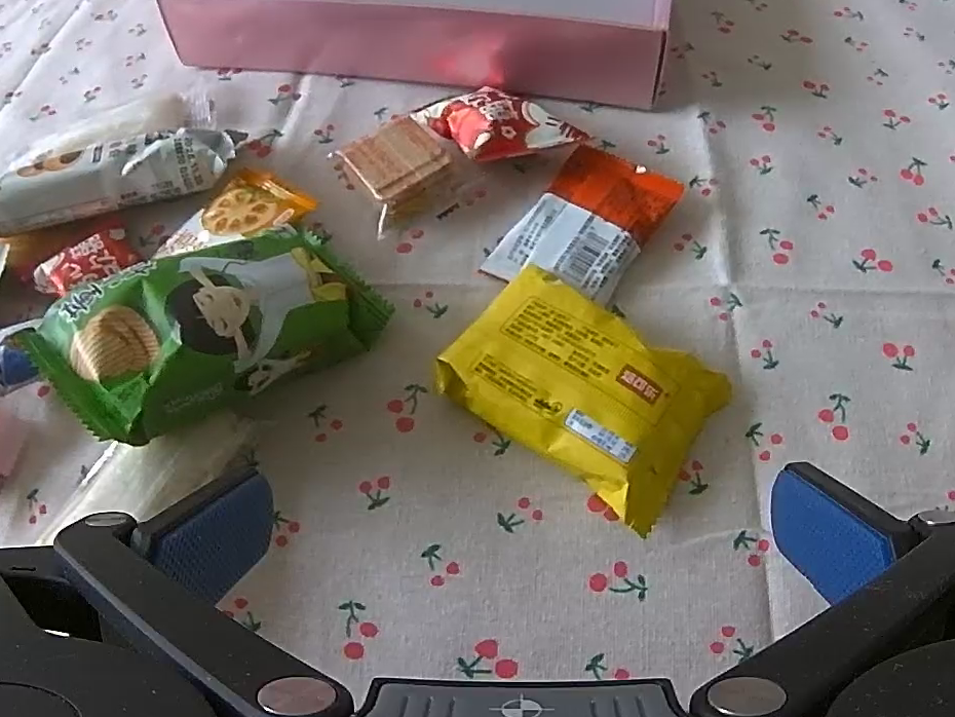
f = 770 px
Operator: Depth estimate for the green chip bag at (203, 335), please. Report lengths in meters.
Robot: 0.218 meters
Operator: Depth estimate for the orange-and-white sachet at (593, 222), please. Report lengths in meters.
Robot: 0.296 meters
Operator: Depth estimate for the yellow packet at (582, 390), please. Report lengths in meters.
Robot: 0.243 meters
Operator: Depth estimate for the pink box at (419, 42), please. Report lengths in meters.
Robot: 0.337 meters
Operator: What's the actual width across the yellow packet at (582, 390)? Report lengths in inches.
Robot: 2.1 inches
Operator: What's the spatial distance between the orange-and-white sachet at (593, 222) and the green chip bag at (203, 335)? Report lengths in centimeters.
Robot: 15.1 centimeters
